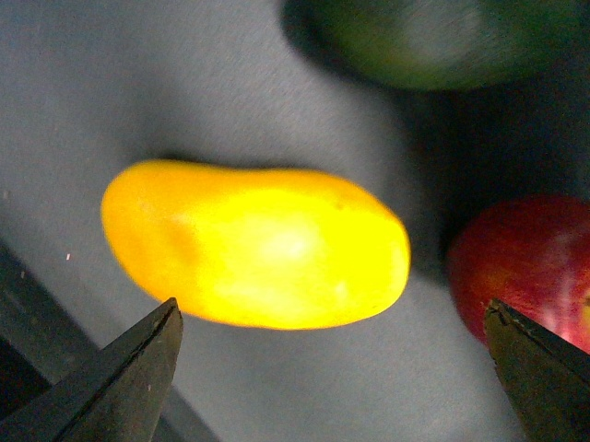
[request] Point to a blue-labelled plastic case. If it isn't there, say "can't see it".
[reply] can't see it
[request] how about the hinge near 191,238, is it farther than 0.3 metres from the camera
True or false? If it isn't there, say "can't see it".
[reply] can't see it
